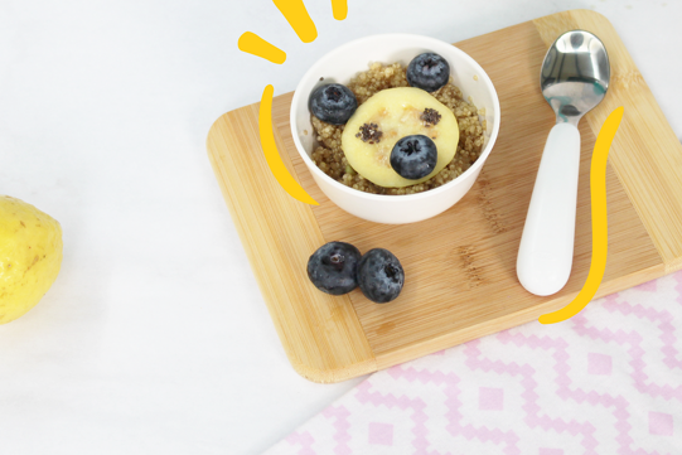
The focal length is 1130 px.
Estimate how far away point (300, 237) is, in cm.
46.8
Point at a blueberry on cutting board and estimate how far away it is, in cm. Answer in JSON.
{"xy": [380, 276], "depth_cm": 43.7}
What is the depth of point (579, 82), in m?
0.49
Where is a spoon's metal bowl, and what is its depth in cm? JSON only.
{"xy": [575, 74], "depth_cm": 49.0}
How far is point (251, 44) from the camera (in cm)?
53.3
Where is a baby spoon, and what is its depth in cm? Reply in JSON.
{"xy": [560, 159], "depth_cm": 45.5}
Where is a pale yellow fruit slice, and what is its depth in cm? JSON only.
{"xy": [393, 127], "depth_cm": 45.0}
